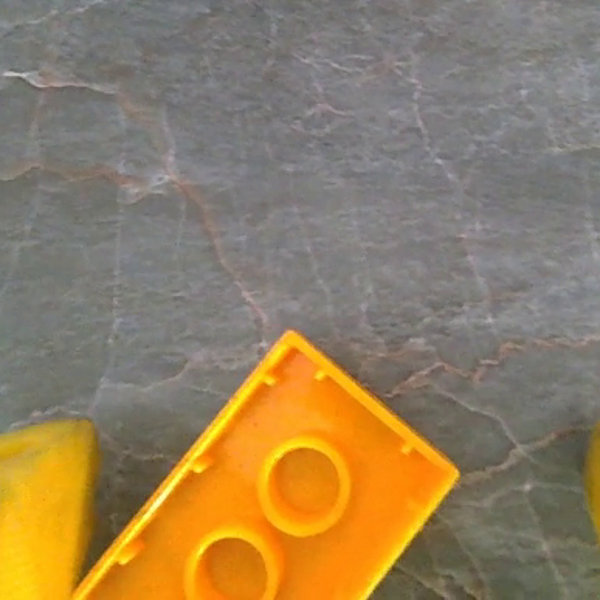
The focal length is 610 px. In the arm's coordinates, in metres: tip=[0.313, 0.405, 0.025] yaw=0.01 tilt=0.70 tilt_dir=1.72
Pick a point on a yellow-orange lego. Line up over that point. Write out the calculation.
Yellow-orange lego: pixel (307, 487)
Going straight down, the gripper lands at: (345, 450)
Offset right in the picture ≈ -0.005 m
Offset up in the picture ≈ -0.004 m
Picture right, in the arm's axes = (cos(yaw), sin(yaw)) = (cos(0.01), sin(0.01)) = (1.000, 0.010)
Picture up, in the arm's axes = (-sin(yaw), cos(yaw)) = (-0.010, 1.000)
Move = offset right · picture right + offset up · picture up = -0.005 · (1.000, 0.010) + (-0.004) · (-0.010, 1.000) = (-0.005, -0.004) m
New position = tip + move = (0.313, 0.405) + (-0.005, -0.004) = (0.308, 0.401) m
Length of the move = √((-0.005)² + (-0.004)²) = 0.006 m
Already lined up (within 0.02 m)? 0.006 < 0.02, so yes
